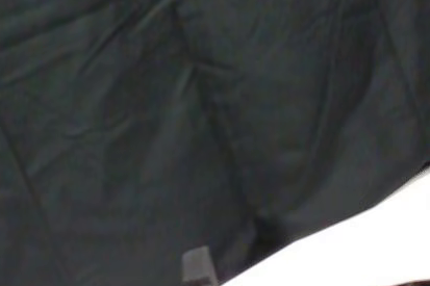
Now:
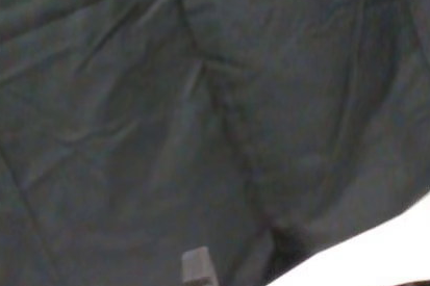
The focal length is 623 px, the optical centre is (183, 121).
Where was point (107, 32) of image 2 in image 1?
[107, 37]
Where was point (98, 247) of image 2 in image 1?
[95, 230]
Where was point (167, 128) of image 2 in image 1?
[159, 125]
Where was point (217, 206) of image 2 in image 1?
[204, 196]
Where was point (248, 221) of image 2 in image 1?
[232, 210]
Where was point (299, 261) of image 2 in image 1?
[278, 248]
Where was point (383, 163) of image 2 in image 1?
[358, 160]
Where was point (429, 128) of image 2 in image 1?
[401, 129]
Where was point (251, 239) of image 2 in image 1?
[235, 227]
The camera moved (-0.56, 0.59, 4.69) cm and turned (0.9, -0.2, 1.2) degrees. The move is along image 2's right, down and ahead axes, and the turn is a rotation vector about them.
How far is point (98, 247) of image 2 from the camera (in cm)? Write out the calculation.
Match in image 1: (95, 230)
Lens distortion: small
With the camera's turn undone = (95, 230) rotated by (-0.9, 0.2, -1.2) degrees = (99, 242)
Disparity in y = 242 - 247 = -5 px, too small to triangulate
Estimated depth ≈ 45.3 cm
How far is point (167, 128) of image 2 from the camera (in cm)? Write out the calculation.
Match in image 1: (159, 125)
Lens distortion: small
With the camera's turn undone = (159, 125) rotated by (-0.9, 0.2, -1.2) degrees = (161, 135)
Disparity in y = 135 - 128 = 7 px, too small to triangulate
Estimated depth ≈ 47.3 cm
